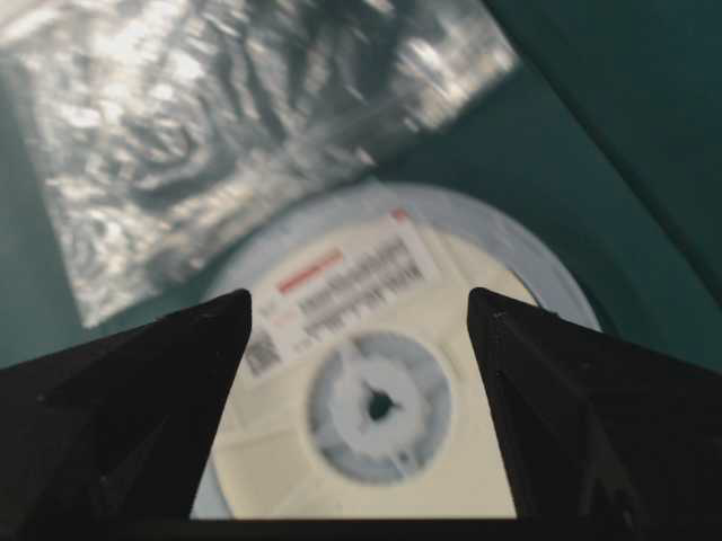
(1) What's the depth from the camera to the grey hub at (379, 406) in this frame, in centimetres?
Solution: Roughly 27.1 cm from the viewpoint.
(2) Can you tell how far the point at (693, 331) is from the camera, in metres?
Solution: Estimated at 0.251 m.
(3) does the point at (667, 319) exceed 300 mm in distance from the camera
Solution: No
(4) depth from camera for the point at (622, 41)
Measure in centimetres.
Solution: Estimated at 28.1 cm.
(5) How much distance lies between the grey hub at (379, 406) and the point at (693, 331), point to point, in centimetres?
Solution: Looks like 11.3 cm.
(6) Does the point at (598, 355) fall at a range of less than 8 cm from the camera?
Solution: No
